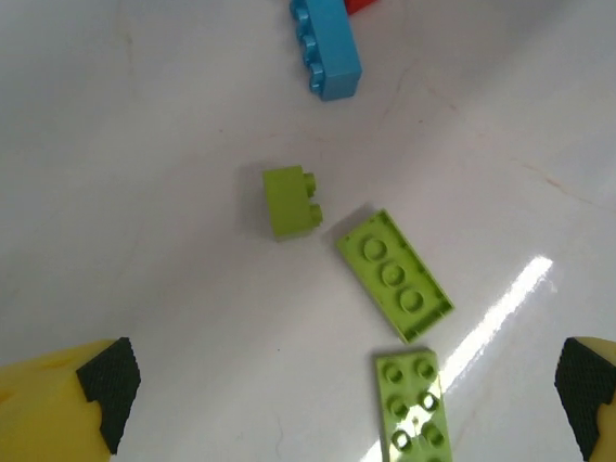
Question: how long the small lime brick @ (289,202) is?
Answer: 0.033 meters

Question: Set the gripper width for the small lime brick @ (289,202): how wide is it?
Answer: 0.021 meters

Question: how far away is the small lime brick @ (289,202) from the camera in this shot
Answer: 0.201 meters

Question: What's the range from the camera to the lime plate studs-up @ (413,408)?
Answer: 0.211 meters

